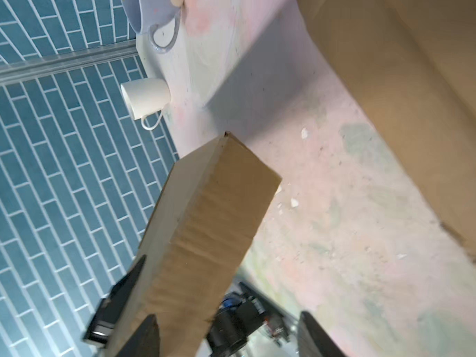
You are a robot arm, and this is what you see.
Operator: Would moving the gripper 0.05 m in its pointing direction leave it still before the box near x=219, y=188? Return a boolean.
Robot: True
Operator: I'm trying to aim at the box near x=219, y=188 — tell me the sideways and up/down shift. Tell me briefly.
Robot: Approximately 0.001 m to the left and 0.023 m up.
